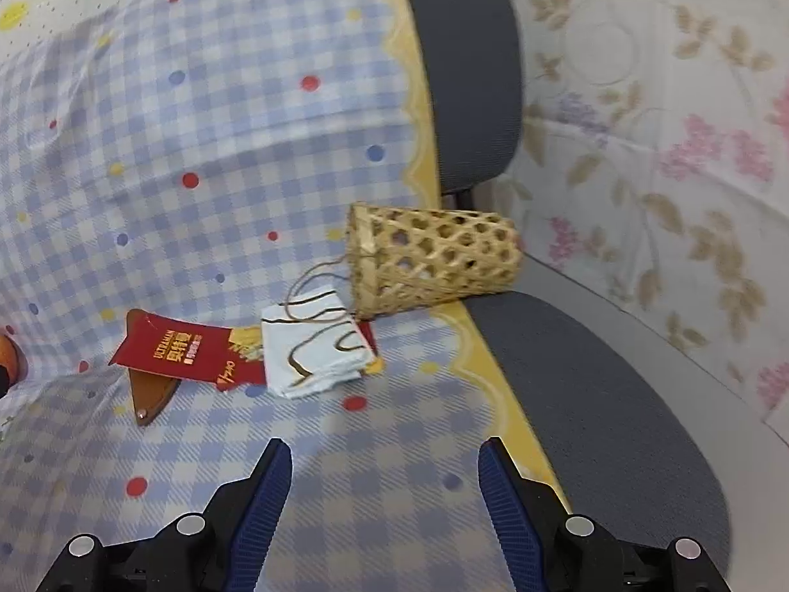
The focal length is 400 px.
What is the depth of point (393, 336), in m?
0.305
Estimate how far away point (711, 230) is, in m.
0.254
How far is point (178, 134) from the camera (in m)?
0.264
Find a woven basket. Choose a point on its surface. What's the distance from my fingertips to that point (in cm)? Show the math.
Where the fingertips would meet: pixel (385, 457), depth ≈ 12.9 cm
Woven basket: pixel (408, 257), depth ≈ 27.8 cm
Ahead = object depth - fingertip depth = 27.8 - 12.9 = 14.9 cm
Right of the fingertips ≈ 1.8 cm
Down from the fingertips ≈ -10.2 cm
Straight-line distance = √(ahead² + right² + down²) = √(14.9² + 1.8² + (-10.2)²) = 18.1 cm
